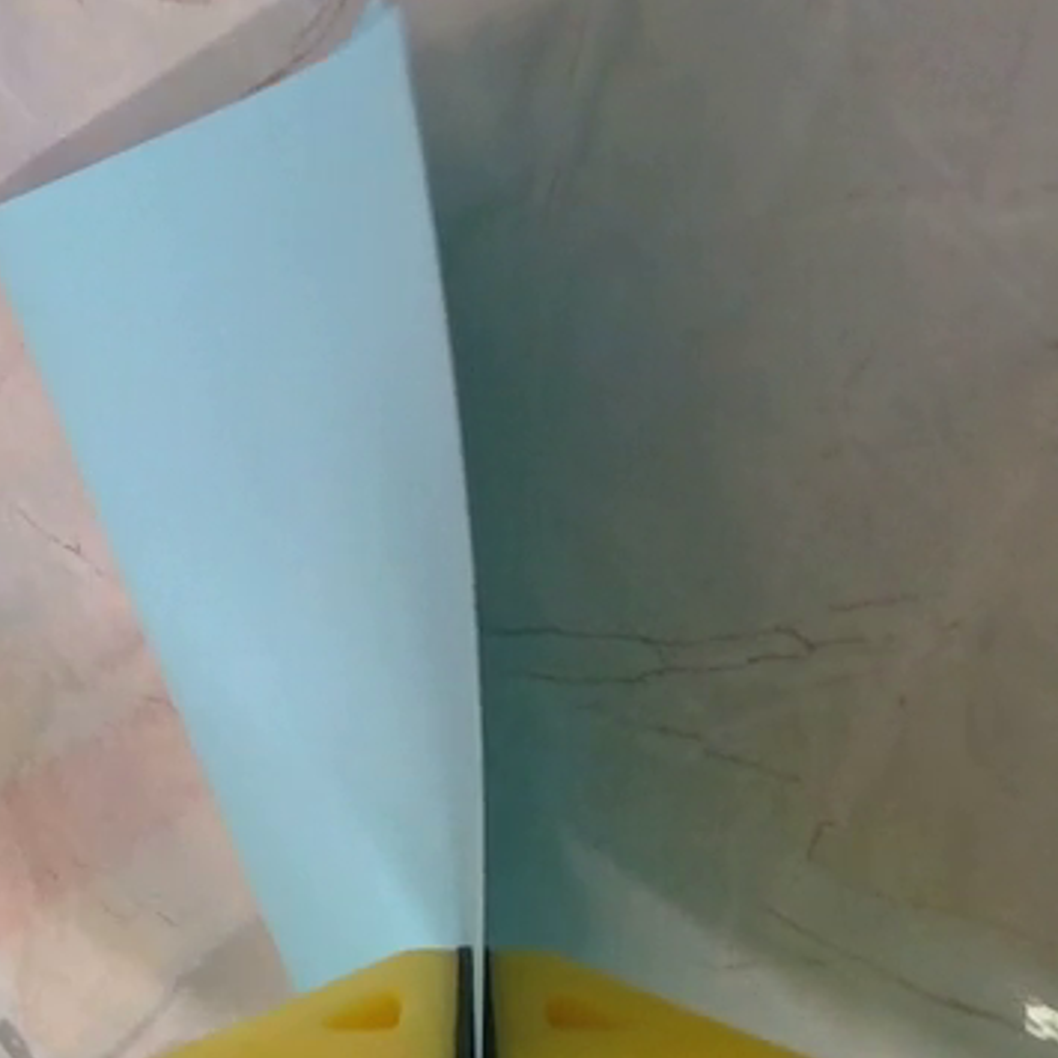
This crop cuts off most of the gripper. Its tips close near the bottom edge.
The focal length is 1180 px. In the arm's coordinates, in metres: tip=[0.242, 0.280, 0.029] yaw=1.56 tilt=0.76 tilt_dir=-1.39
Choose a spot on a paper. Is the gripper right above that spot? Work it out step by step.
Paper: at (227, 302)
Spot straight below the gripper: (623, 869)
Gap right in the image: about -0.044 m
Gap up in the image: about 0.043 m
Image right, in the arm's axes = (cos(yaw), sin(yaw)) = (cos(1.56), sin(1.56)) = (0.011, 1.000)
Image up, in the arm's axes = (-sin(yaw), cos(yaw)) = (-1.000, 0.011)
Move = gap right * image right + gap up * image up = -0.044 * (0.011, 1.000) + 0.043 * (-1.000, 0.011) = (-0.043, -0.044) m
Goal = tip + move = (0.242, 0.280) + (-0.043, -0.044) = (0.199, 0.236) m
Distance to move = sqrt((-0.043)^2 + (-0.044)^2) = 0.062 m
Lined up (within 0.02 m)? 0.062 >= 0.02, so no
